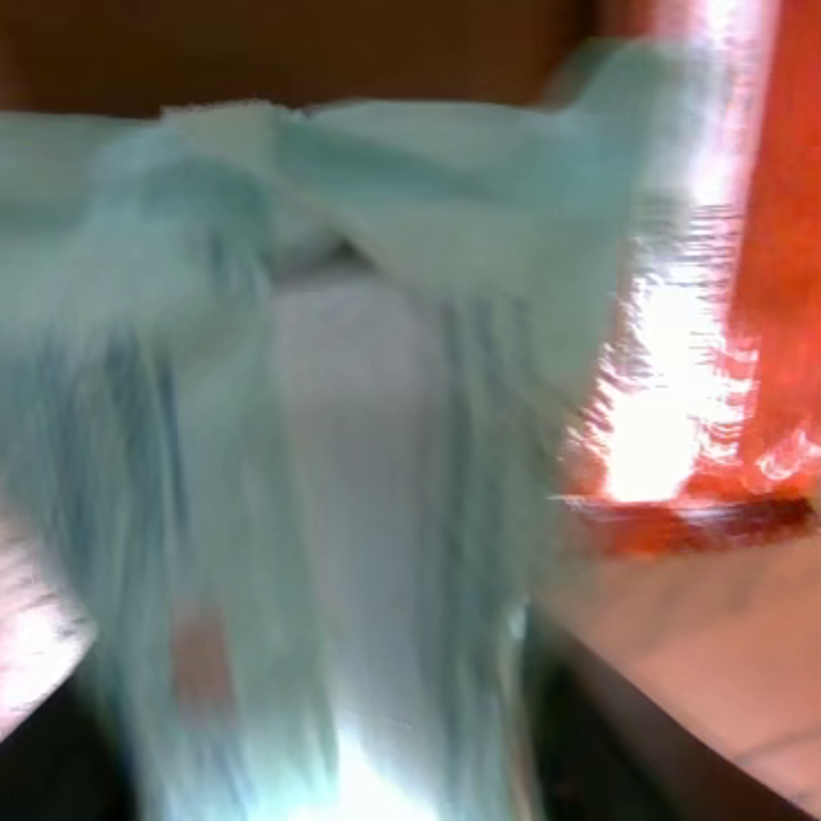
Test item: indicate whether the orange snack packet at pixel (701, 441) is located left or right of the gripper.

Right

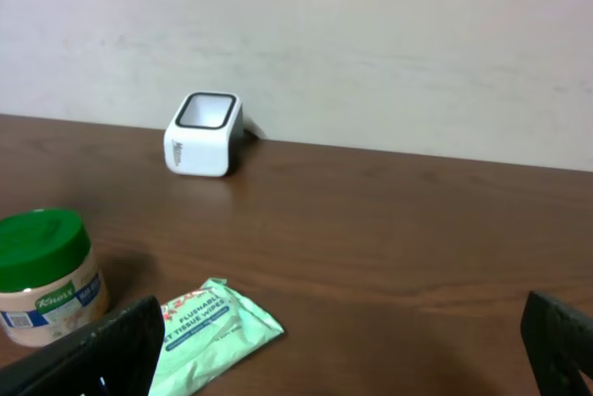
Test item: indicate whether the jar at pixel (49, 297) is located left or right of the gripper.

Left

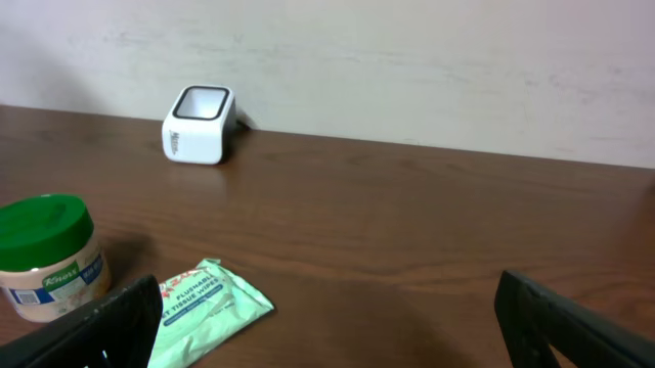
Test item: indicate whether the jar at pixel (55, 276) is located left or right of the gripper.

Left

